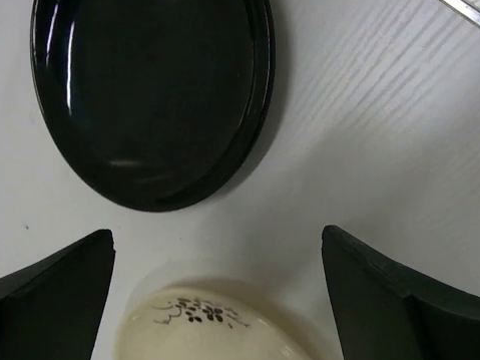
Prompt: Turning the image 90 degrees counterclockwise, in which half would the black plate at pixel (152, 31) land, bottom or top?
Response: bottom

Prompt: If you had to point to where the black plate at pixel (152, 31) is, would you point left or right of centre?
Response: left

